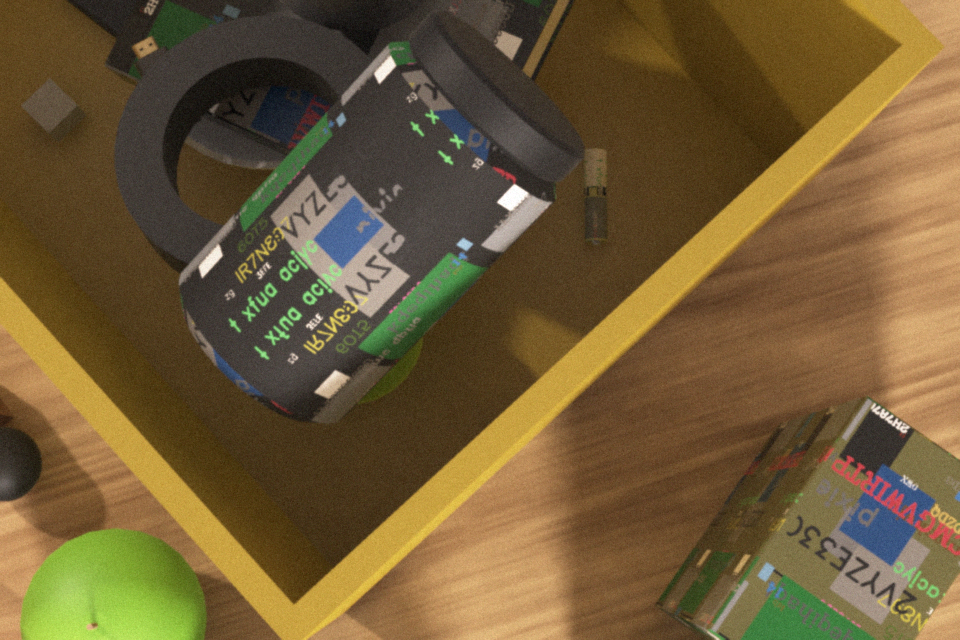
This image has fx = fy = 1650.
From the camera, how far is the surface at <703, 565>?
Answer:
697 millimetres
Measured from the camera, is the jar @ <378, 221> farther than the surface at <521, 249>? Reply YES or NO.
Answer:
NO
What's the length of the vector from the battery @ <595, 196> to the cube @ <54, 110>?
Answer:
254 millimetres
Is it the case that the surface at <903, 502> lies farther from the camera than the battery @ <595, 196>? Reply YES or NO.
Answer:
NO
